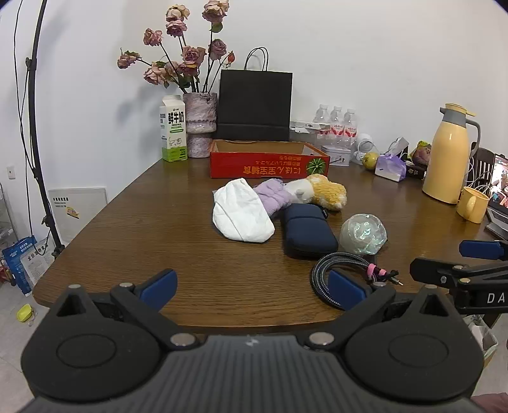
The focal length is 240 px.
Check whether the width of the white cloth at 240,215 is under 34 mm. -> No
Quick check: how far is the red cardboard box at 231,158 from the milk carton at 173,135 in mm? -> Approx. 289 mm
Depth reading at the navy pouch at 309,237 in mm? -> Approx. 310 mm
